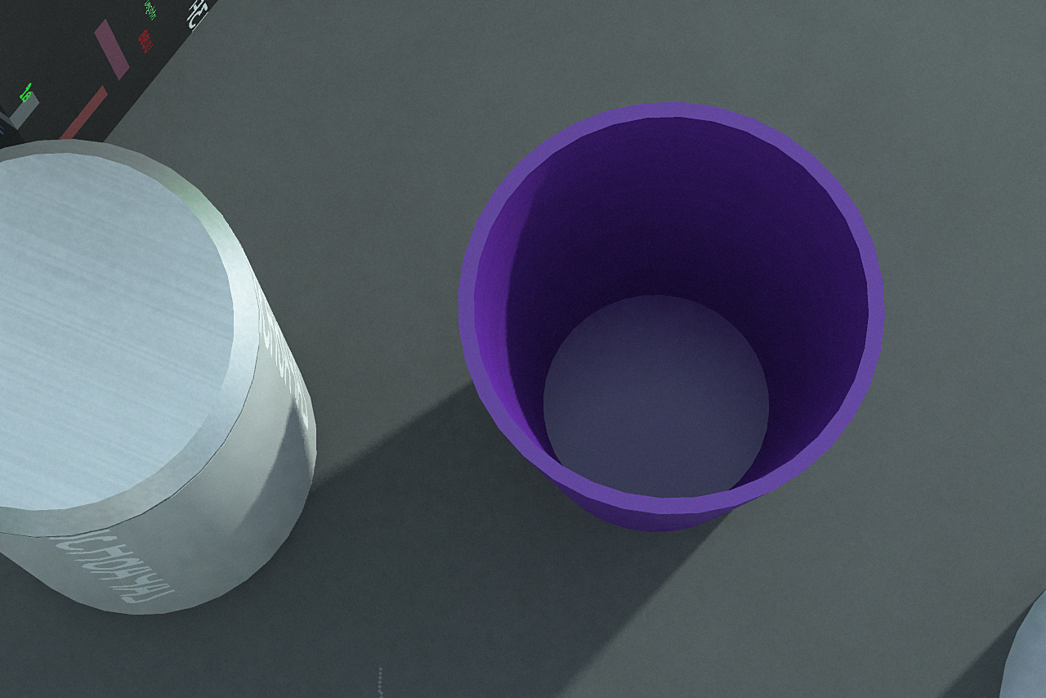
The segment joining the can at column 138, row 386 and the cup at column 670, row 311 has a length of 15.1cm.
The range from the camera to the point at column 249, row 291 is 44.4cm.
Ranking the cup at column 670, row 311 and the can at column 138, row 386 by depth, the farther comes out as the cup.
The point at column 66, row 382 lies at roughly 43.8cm from the camera.
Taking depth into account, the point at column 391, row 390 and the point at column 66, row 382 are 12.3cm apart.
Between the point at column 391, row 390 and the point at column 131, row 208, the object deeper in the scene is the point at column 391, row 390.
